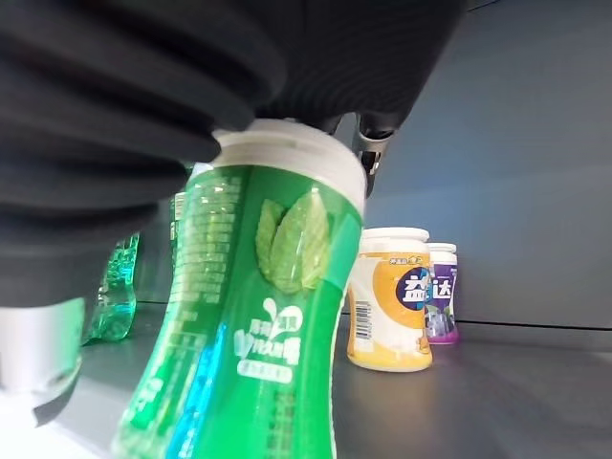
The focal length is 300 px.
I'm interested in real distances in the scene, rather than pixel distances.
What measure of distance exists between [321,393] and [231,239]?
42 millimetres

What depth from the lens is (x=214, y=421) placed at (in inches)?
2.54

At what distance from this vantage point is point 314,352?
0.229ft

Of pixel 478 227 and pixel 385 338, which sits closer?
pixel 385 338

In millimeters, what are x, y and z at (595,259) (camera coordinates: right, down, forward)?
(252, 13, 249)

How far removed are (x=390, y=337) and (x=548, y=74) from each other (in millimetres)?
288

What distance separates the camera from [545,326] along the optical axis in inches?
10.21

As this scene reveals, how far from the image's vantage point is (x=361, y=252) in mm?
211

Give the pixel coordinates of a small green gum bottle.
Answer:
[258, 315]

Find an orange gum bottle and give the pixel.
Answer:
(389, 301)

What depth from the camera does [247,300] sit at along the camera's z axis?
0.223ft

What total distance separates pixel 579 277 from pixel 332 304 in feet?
0.959

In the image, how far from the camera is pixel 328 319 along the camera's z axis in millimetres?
73

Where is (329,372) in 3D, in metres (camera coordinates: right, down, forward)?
(0.009, 0.032, 0.075)

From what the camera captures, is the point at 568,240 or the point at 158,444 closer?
the point at 158,444

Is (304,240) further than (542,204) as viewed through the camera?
No

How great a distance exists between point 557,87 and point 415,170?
0.449 feet

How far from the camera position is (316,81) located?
6.5 cm

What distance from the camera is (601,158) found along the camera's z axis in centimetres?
25.5
